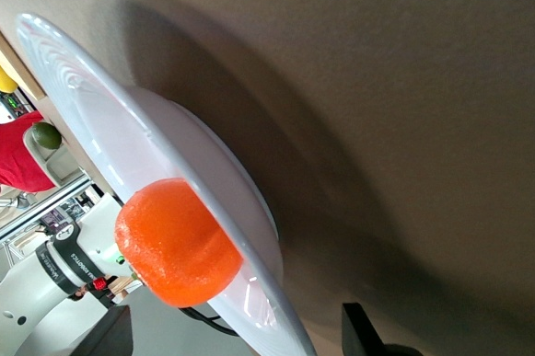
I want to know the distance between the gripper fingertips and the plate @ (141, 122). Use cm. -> Approximately 10.6cm
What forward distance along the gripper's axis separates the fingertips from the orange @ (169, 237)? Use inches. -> Approximately 0.4in
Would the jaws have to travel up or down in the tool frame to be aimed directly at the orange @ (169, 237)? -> Up
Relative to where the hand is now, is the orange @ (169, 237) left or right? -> Left
